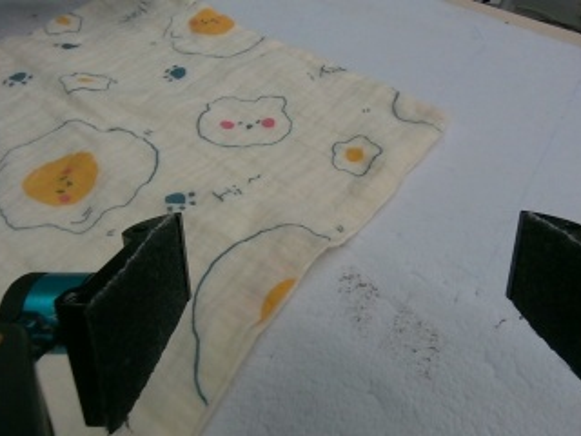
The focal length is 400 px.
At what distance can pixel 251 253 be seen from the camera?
17.9 cm

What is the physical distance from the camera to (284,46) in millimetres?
291

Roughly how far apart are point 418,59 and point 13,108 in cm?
26.8

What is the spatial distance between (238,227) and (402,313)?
0.272ft

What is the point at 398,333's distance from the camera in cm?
15.6

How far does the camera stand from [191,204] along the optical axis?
0.196 m

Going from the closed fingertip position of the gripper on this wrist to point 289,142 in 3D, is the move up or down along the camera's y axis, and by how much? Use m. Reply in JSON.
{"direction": "up", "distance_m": 0.051}

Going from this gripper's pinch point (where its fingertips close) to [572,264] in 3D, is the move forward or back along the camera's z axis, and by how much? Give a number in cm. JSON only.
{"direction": "back", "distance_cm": 3.7}

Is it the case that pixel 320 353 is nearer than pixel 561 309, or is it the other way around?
pixel 561 309

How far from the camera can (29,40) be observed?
0.291 meters

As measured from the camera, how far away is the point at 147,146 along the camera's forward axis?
222 millimetres

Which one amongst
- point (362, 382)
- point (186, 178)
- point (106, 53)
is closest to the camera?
point (362, 382)

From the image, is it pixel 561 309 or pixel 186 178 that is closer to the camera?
pixel 561 309

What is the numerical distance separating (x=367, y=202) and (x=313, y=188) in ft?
0.095

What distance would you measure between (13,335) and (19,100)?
0.788 feet

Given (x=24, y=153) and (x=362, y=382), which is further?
(x=24, y=153)

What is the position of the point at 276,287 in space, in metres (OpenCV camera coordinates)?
(-0.006, 0.030, 0.168)

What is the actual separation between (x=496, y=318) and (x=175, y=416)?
5.12 inches

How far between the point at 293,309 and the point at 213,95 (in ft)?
0.510

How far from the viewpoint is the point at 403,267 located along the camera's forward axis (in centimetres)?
17.4

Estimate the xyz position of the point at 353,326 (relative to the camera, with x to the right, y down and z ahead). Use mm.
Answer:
(25, 43, 157)

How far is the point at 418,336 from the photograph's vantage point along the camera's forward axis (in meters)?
0.154

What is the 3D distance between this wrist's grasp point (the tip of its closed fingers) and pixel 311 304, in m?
0.058

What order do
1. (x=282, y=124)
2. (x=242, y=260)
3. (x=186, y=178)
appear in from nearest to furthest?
(x=242, y=260)
(x=186, y=178)
(x=282, y=124)

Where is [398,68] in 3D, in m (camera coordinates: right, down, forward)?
(0.077, -0.106, 0.276)

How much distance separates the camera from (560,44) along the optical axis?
301mm

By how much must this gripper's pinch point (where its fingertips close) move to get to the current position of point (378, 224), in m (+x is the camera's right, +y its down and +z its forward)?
(0.029, -0.005, 0.077)
